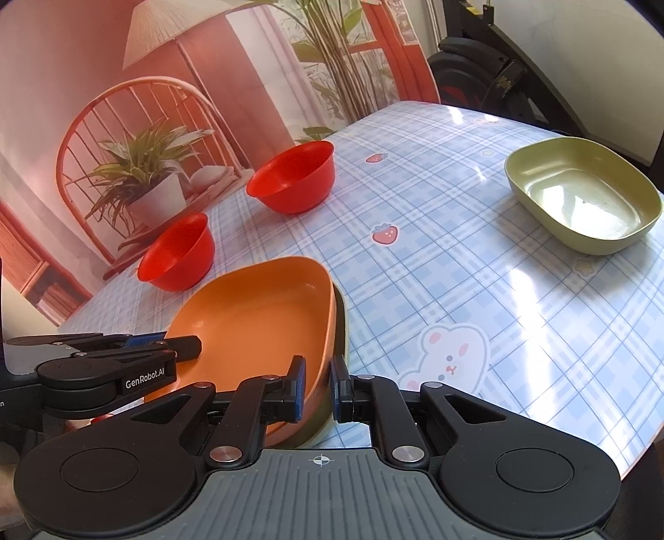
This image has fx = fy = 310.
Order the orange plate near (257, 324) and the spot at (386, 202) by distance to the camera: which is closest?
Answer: The orange plate near (257, 324)
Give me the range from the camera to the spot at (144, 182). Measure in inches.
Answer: 22.9 inches
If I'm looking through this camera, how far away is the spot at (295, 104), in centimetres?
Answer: 60.3 centimetres
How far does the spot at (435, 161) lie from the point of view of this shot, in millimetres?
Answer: 329 millimetres
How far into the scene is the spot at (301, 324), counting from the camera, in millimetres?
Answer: 196 millimetres
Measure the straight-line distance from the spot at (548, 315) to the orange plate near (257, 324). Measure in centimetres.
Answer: 20.2 centimetres
